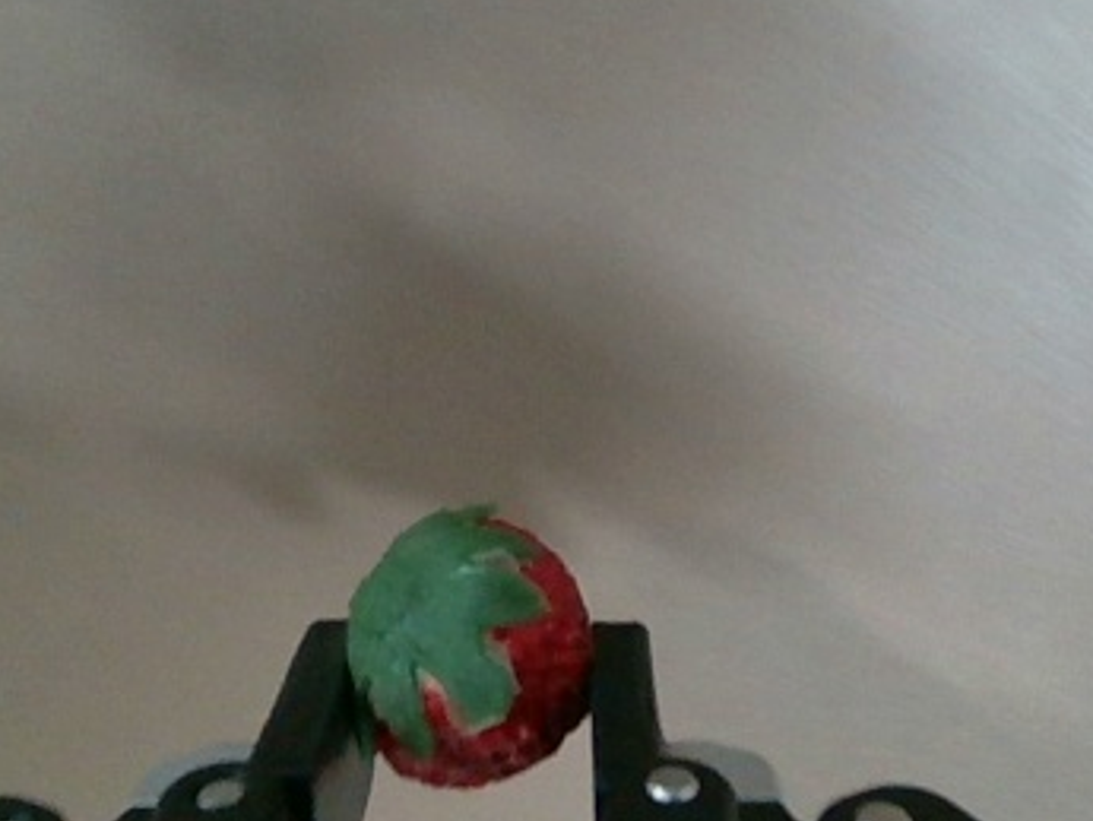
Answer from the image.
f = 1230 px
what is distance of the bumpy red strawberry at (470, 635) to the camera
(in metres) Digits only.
0.140

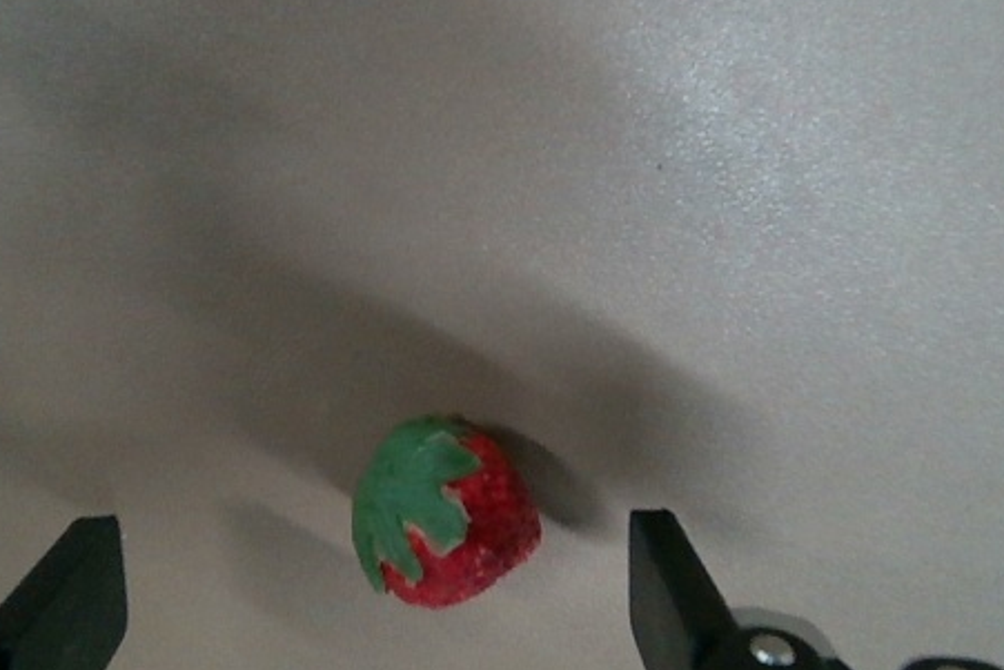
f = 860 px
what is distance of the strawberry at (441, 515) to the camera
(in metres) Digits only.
0.144

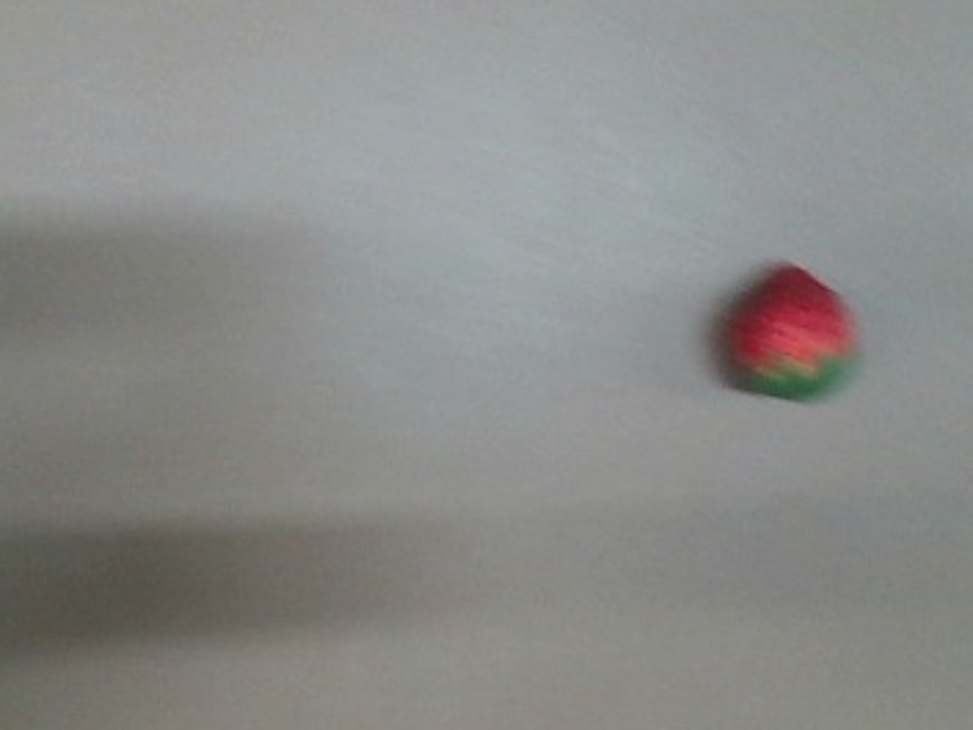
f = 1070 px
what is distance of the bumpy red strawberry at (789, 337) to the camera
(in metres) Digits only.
0.285

